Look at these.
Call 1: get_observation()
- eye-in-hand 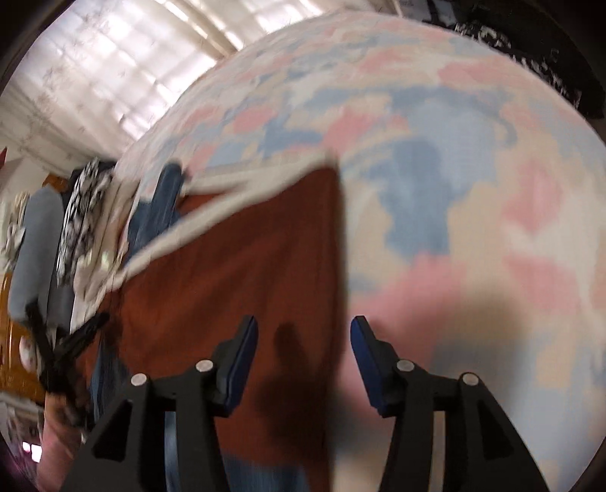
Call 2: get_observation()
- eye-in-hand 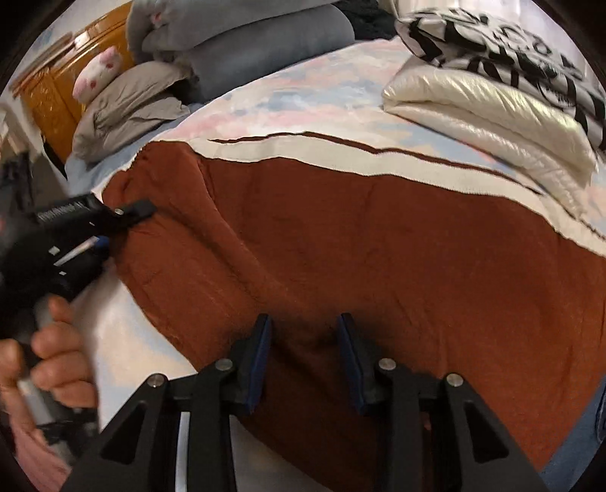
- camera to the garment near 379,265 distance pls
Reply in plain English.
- Estimated at 11.6 centimeters.
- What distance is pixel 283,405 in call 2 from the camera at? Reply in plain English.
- Approximately 8.8 centimeters.
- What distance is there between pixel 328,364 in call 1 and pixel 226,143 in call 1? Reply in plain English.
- They're about 34.6 centimeters apart.
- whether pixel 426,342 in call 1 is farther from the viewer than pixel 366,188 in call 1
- nope
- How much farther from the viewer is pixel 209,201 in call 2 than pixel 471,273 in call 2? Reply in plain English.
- Roughly 5.0 centimeters.
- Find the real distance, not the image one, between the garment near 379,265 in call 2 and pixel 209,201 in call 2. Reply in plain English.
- 11.8 centimeters or so.
